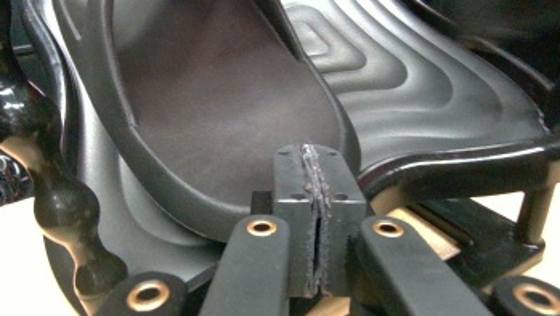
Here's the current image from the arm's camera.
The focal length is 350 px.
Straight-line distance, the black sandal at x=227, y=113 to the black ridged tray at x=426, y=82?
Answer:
13.9 cm
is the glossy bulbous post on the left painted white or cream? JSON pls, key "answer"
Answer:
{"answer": "neither, the glossy post on the left is black"}
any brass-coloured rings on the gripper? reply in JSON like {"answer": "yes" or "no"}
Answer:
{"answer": "yes"}
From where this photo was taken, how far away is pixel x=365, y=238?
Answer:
7.0 cm
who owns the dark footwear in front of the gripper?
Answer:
Can't tell who owns it from a photo.
